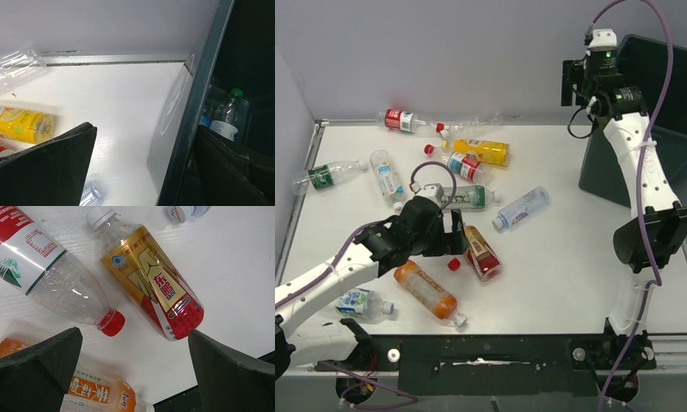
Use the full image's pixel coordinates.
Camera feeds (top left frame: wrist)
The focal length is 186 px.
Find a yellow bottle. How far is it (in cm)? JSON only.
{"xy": [7, 122], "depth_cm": 36.0}
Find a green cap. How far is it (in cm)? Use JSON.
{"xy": [236, 92], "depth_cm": 46.9}
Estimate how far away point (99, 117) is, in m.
0.450
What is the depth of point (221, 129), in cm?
42.6
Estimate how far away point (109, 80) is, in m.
0.474
